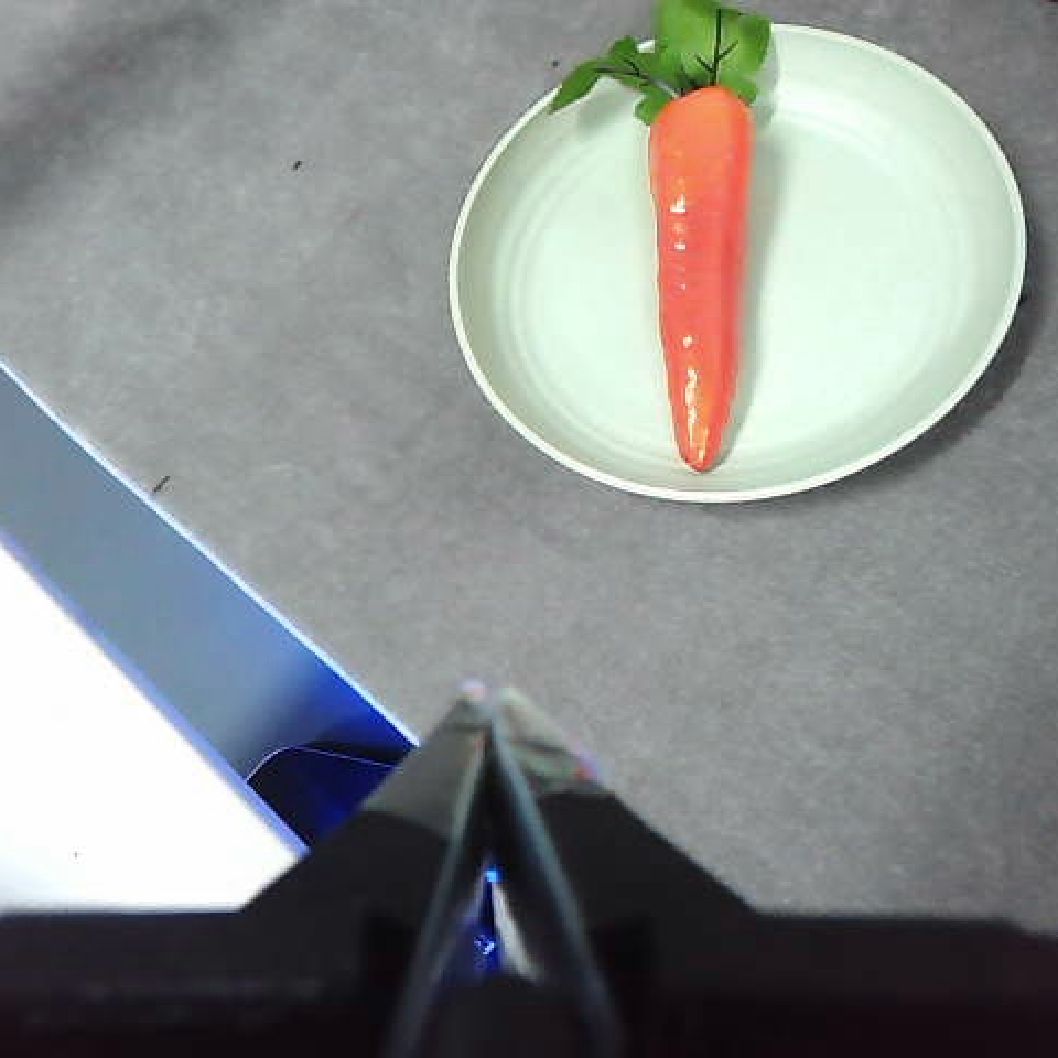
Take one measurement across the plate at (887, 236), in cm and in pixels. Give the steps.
Actual size ≈ 19.7 cm
Opposite edges: (466, 356), (1017, 190)
Size in the image = sqrt((1017 - 466)^2 + (356 - 190)^2) = 575 px
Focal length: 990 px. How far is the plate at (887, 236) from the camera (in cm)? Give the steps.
Depth = focal length * actual size / size in the image = 990 * 19.7 / 575 = 33.9 cm
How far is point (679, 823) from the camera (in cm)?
31.7
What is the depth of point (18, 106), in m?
0.499
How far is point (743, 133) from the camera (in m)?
0.361
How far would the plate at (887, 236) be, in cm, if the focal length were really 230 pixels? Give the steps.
Depth = focal length * actual size / size in the image = 230 * 19.7 / 575 = 7.9 cm
